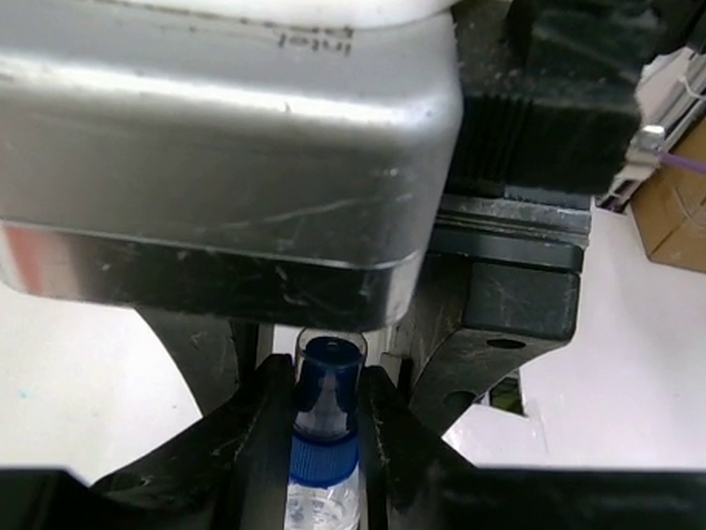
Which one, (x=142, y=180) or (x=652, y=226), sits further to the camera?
(x=652, y=226)

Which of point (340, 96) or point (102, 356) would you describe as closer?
point (340, 96)

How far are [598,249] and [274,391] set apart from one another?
756 mm

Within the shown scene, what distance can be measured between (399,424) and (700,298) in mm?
815

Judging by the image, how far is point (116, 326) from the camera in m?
0.54

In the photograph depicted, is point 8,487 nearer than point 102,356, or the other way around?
point 8,487

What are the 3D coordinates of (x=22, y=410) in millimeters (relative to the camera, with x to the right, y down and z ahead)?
(-265, 116, 474)

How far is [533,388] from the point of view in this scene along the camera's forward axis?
0.62m

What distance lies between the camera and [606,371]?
2.173 feet

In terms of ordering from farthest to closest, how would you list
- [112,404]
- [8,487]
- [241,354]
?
[112,404], [241,354], [8,487]

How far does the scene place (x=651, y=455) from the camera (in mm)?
606

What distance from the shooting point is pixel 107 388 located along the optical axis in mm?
504

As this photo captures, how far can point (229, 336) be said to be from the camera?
0.12 meters

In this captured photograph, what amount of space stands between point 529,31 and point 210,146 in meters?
0.03

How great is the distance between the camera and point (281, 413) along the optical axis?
0.343 ft

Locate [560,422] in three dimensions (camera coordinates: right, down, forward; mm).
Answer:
(209, 159, 602)

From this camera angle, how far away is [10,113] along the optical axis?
0.152ft

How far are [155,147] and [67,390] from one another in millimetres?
512

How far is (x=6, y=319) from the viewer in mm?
521

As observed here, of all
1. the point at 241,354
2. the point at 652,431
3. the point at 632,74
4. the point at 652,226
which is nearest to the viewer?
the point at 632,74

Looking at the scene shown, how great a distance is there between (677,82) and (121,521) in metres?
0.85

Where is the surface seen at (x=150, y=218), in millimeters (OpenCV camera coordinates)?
(-17, -4, 52)
